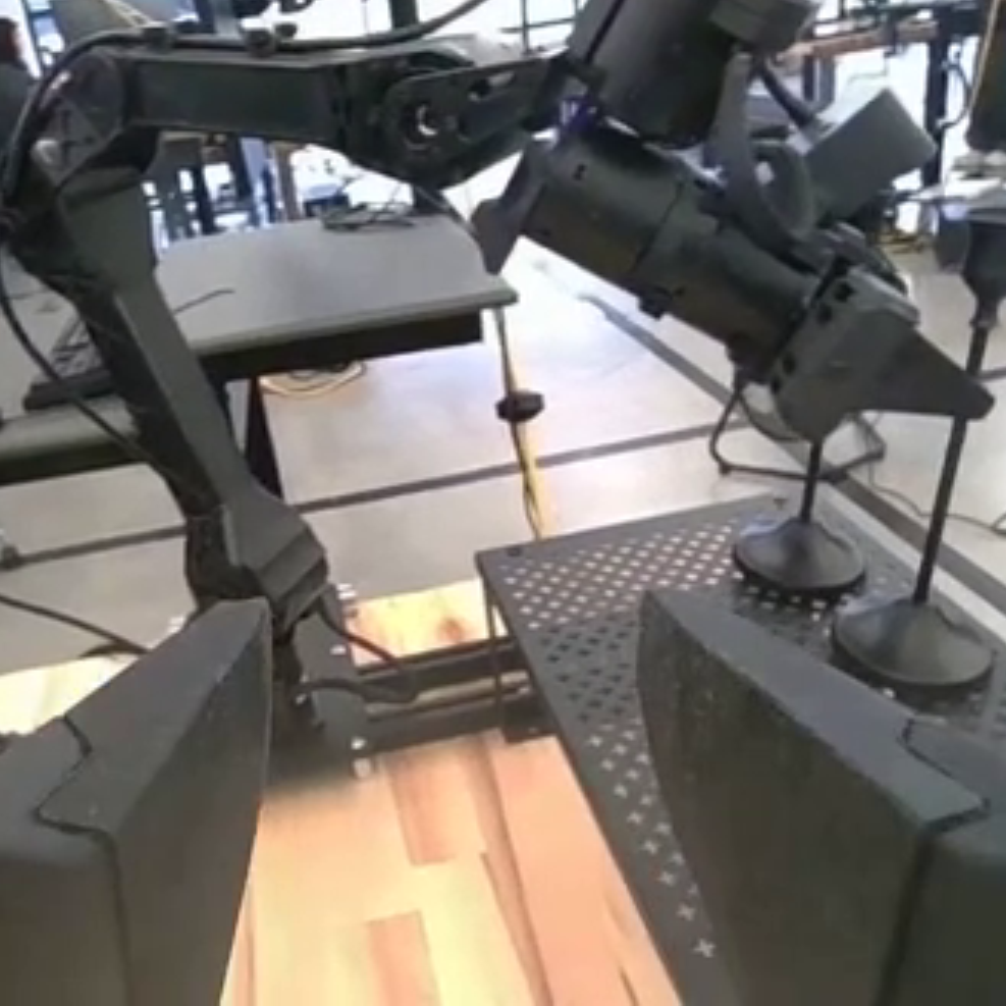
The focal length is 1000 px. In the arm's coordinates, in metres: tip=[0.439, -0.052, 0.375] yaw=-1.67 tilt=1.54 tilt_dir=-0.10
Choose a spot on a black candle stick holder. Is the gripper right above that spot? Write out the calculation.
Black candle stick holder: pixel (912, 652)
Going straight down, the gripper lands: below the picture
Gap right in the picture ≈ 0.208 m
Gap up in the picture ≈ 0.288 m
Picture right, in the arm's axes = (cos(yaw), sin(yaw)) = (cos(-1.67), sin(-1.67)) = (-0.099, -0.995)
Picture up, in the arm's axes = (-sin(yaw), cos(yaw)) = (0.995, -0.099)
Move = gap right * picture right + gap up * picture up = 0.208 * (-0.099, -0.995) + 0.288 * (0.995, -0.099) = (0.266, -0.235) m
Target = tip + move = (0.439, -0.052) + (0.266, -0.235) = (0.705, -0.287) m
Length of the move = sqrt(0.266^2 + (-0.235)^2) = 0.355 m
Lined up (within 0.02 m)? 0.355 >= 0.02, so no
